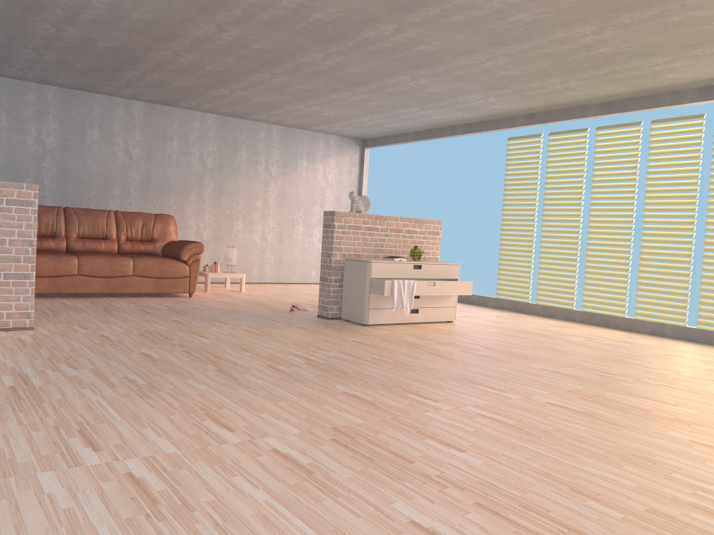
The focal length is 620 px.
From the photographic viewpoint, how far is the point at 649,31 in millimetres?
4579

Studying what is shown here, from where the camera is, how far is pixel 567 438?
269 cm

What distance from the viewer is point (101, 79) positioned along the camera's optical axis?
7222 mm

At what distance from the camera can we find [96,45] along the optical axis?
19.1 ft

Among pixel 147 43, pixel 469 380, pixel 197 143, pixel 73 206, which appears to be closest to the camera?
pixel 469 380

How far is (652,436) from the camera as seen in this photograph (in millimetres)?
2801

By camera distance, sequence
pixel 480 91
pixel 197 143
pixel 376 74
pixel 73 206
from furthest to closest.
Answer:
pixel 197 143, pixel 73 206, pixel 480 91, pixel 376 74

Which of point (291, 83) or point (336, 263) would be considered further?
point (291, 83)

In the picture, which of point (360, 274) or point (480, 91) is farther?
point (480, 91)

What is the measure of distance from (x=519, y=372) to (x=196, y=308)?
11.5 ft

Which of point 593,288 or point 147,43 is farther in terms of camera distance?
point 593,288

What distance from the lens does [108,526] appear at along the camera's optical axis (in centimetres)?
167

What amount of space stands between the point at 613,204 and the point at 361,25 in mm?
3575

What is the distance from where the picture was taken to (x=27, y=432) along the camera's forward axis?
235 centimetres

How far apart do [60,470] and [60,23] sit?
4491 mm

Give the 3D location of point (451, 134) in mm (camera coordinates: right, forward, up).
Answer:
(1342, 8784, 1897)

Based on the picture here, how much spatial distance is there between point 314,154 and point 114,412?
773 centimetres

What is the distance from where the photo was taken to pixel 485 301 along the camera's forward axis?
8.20 metres

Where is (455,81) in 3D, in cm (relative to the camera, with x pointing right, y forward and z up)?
(101, 632, 191)

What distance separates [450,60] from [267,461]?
4435 mm

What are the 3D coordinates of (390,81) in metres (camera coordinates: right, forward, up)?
(0.36, 6.50, 1.95)

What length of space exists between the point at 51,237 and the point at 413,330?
13.9 ft

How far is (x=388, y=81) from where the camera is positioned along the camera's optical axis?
21.3 ft
